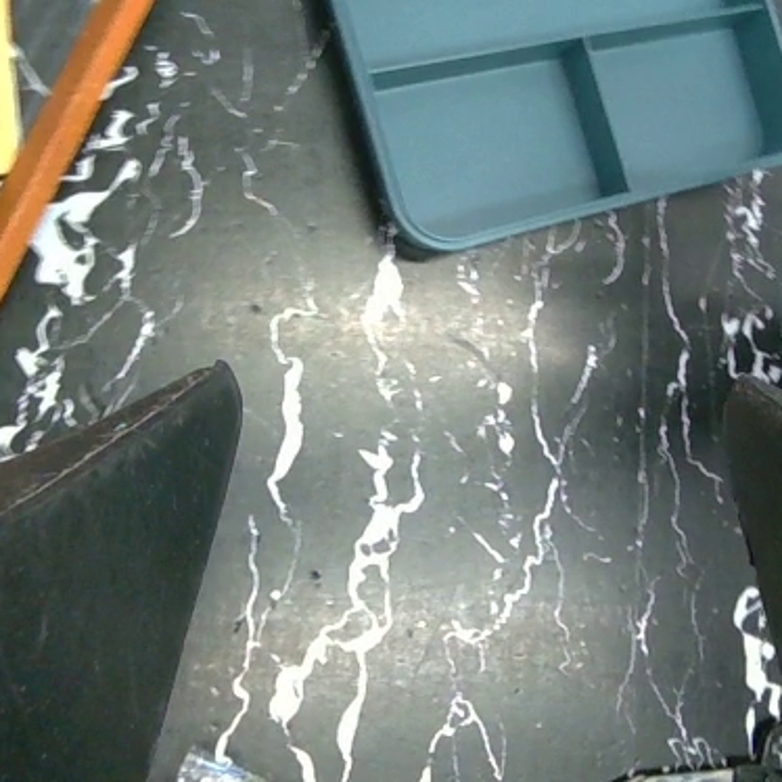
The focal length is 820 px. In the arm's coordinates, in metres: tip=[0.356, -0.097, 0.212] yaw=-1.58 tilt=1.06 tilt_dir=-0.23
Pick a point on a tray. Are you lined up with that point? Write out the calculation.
Tray: at (565, 44)
Where the gripper would land, going straight down: (304, 403)
Error right in the picture ~ 0.105 m
Error up in the picture ~ 0.160 m
Picture right, in the arm's axes = (cos(yaw), sin(yaw)) = (cos(-1.58), sin(-1.58)) = (-0.009, -1.000)
Picture up, in the arm's axes = (-sin(yaw), cos(yaw)) = (1.000, -0.009)
Move = error right * picture right + error up * picture up = 0.105 * (-0.009, -1.000) + 0.160 * (1.000, -0.009) = (0.159, -0.106) m
New position = tip + move = (0.356, -0.097) + (0.159, -0.106) = (0.515, -0.203) m
Length of the move = sqrt(0.159**2 + (-0.106)**2) = 0.191 m
Lined up (within 0.02 m)? 0.191 >= 0.02, so no
